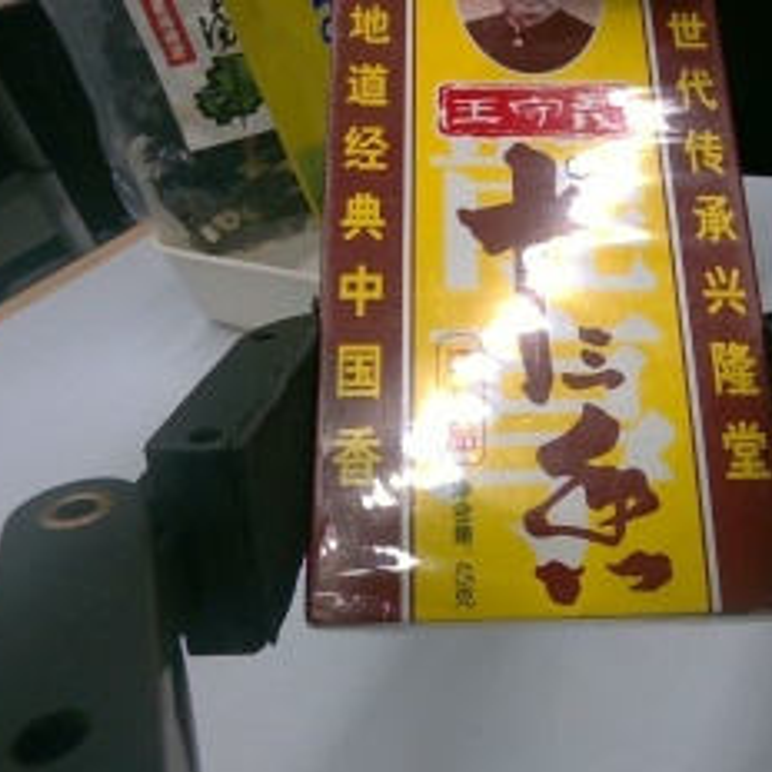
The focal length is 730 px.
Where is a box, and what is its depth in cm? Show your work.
Location: (550, 474)
Opposite edges: (321, 312), (760, 312)
Span in the image = 760 − 321 = 439 px
True span ≈ 5.3 cm
Depth = focal length × true span ÷ span in the image = 730 × 5.3 ÷ 439 = 8.8 cm
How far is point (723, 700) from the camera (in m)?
0.188
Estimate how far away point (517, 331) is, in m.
0.086
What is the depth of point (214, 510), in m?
0.066
